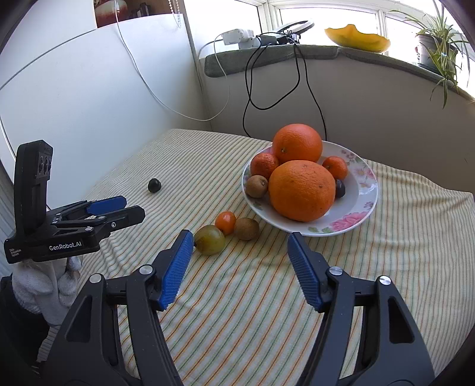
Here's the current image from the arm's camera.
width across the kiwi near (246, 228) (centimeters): 2.7
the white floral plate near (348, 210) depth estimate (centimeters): 17.7
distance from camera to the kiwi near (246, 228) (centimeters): 18.8
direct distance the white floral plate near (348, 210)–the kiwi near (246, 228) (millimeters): 117
